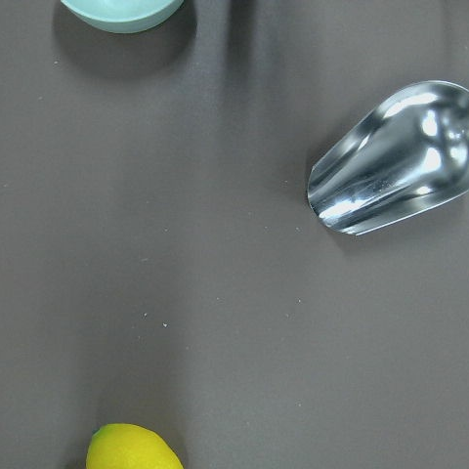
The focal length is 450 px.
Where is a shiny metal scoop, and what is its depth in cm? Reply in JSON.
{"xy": [421, 150], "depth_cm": 36.6}
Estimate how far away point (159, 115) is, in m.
0.410
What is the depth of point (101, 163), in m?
0.408
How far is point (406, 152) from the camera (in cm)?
36.7
